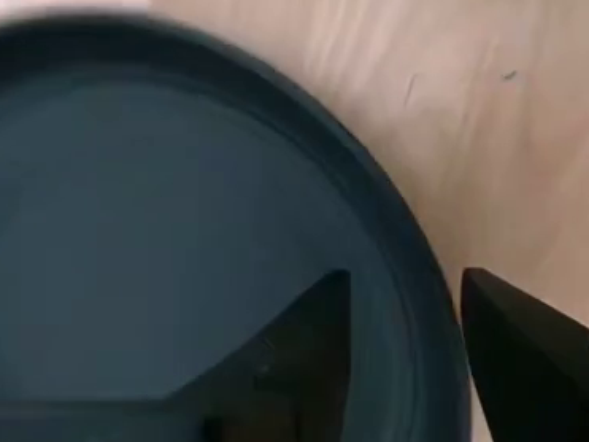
How far does point x=329, y=177 lie from the point of view of this shot in centimeters? Number only.
=> 14.0
How far from the camera would you say point x=505, y=221 is in centimeters? Number only.
=> 13.4
How far does point x=84, y=43 lie from the point of view of this shot in centimeters? Number only.
=> 14.7
Which one is more distant from the lens: point x=438, y=221 or point x=16, y=156?
=> point x=16, y=156
What's the camera's distance to point x=189, y=11 in centimeters? Number only.
=> 14.9
